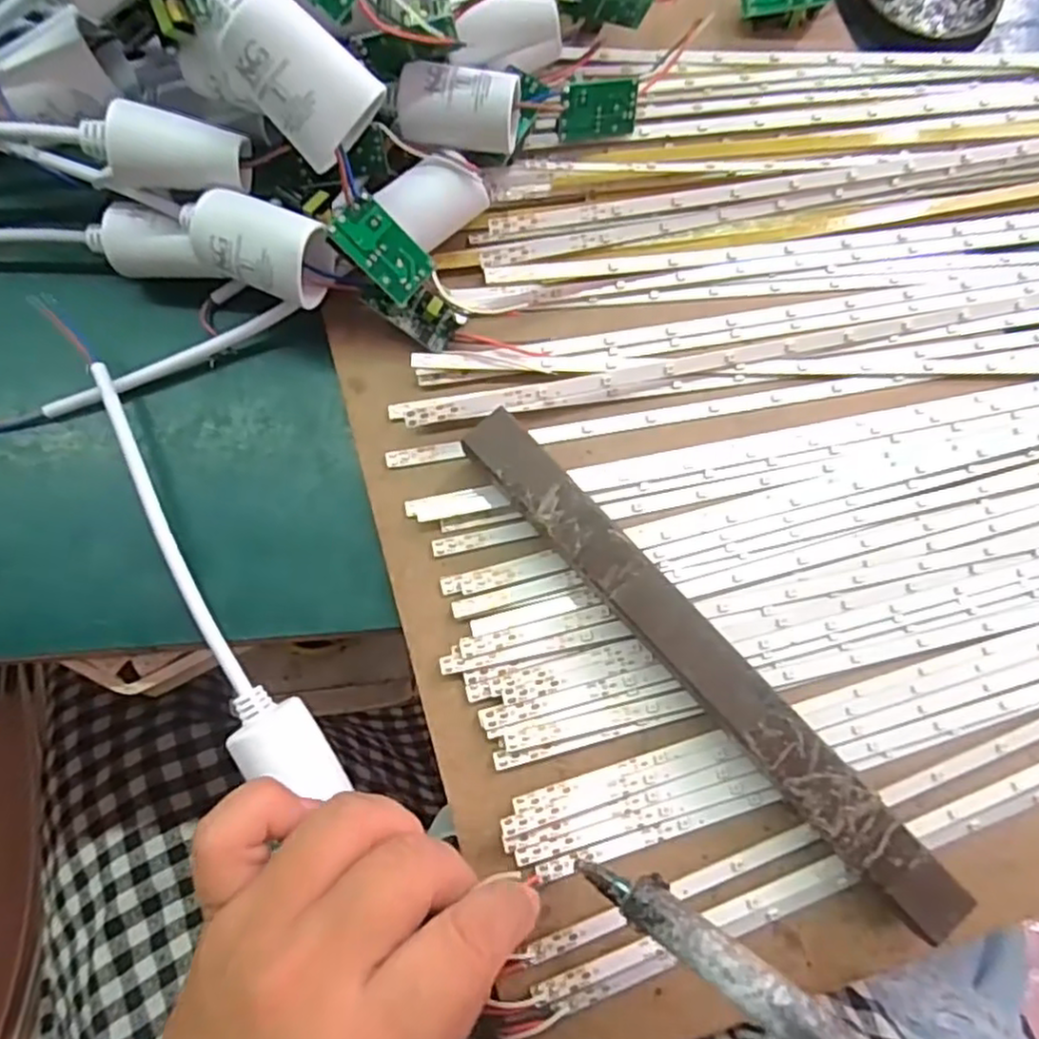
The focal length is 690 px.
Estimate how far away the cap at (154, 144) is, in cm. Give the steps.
Opposite edges: (78, 130), (250, 178)
Physical size ≈ 6.3 cm
Size in the image = √((250 − 78)² + (178 − 130)²) = 179 px
Distance = focal length × physical size / size in the image = 690 × 6.3 / 179 = 24.3 cm
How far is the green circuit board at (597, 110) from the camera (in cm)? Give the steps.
Opposite edges: (559, 115), (636, 114)
Physical size ≈ 3.1 cm
Size in the image = √((636 − 559)² + (115 − 114)²) = 77 px
Distance = focal length × physical size / size in the image = 690 × 3.1 / 77 = 27.8 cm
